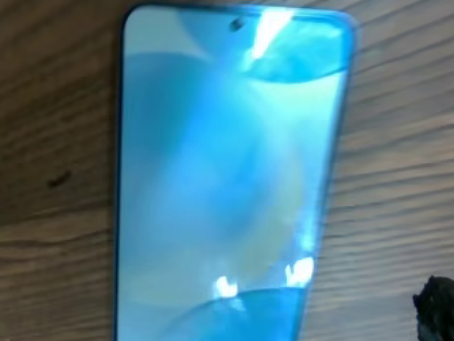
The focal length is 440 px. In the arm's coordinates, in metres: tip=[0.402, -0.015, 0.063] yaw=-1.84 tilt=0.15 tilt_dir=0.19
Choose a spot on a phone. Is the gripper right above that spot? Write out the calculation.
Phone: pixel (233, 78)
Spot straight below the gripper: (192, 185)
Offset right in the picture ~ 0.012 m
Offset up in the picture ~ 0.038 m
Picture right, in the arm's axes = (cos(yaw), sin(yaw)) = (cos(-1.84), sin(-1.84)) = (-0.266, -0.964)
Picture up, in the arm's axes = (-sin(yaw), cos(yaw)) = (0.964, -0.266)
Move = offset right * picture right + offset up * picture up = 0.012 * (-0.266, -0.964) + 0.038 * (0.964, -0.266) = (0.033, -0.022) m
Goal = tip + move = (0.402, -0.015) + (0.033, -0.022) = (0.435, -0.037) m
Length of the move = sqrt(0.033**2 + (-0.022)**2) = 0.040 m
Lined up (within 0.02 m)? 0.040 >= 0.02, so no
